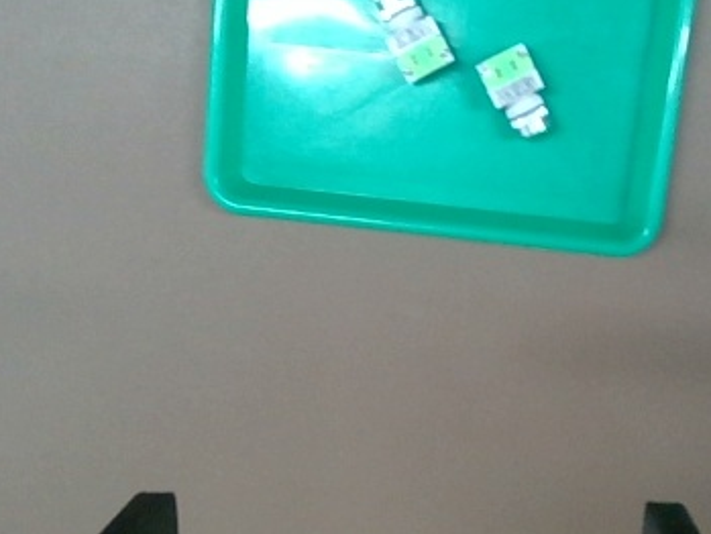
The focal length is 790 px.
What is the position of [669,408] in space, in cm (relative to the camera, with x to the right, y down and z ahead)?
(24.9, 11.3, 60.4)

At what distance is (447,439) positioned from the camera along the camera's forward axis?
639 millimetres

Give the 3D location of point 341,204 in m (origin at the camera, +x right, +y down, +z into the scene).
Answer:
(-0.009, -0.047, 0.601)

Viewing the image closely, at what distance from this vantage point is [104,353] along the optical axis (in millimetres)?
670

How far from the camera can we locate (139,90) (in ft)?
2.035

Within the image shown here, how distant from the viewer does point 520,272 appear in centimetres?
60.1

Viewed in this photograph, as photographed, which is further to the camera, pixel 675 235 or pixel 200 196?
pixel 200 196

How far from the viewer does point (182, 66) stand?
611 millimetres

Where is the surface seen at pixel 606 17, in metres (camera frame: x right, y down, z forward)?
(0.182, -0.182, 0.552)

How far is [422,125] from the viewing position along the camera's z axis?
591 millimetres

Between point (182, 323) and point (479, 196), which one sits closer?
point (479, 196)

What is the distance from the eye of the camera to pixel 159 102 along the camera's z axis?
62.0 centimetres

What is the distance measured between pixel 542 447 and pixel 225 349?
0.267m

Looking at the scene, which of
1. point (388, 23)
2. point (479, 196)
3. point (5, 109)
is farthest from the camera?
point (5, 109)

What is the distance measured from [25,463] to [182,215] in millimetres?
257

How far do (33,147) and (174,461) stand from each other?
27.4 centimetres

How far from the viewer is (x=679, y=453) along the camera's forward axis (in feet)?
2.002

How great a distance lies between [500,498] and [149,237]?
35.0 centimetres

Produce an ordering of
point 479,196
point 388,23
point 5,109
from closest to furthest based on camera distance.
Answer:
point 388,23
point 479,196
point 5,109

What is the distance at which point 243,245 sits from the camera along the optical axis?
63.3 cm

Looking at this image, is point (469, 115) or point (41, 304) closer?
point (469, 115)

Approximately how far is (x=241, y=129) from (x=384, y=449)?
0.278m

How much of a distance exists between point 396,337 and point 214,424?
0.552 ft
